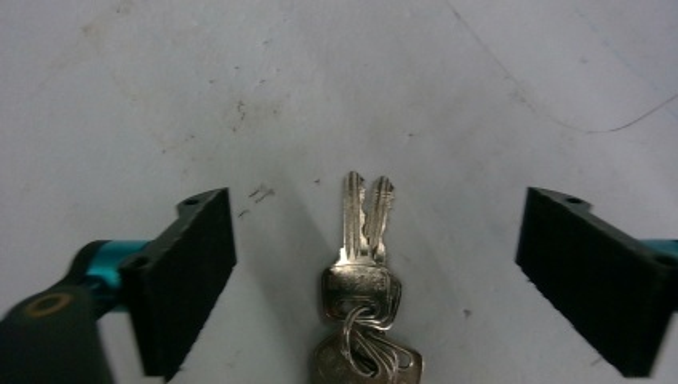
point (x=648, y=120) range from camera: 4.9 inches
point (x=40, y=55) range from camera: 5.5 inches
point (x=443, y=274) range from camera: 4.8 inches
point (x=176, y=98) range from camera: 5.3 inches
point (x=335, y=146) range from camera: 5.1 inches
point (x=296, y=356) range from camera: 4.8 inches
